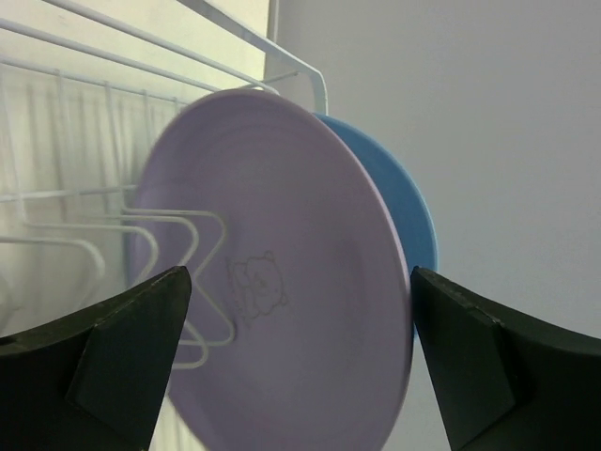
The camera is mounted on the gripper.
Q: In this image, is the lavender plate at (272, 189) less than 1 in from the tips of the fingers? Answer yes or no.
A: no
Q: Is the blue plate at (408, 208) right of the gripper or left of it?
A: Going by the photo, right.
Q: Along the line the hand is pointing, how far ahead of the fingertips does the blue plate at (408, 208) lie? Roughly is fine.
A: It's 3 in.
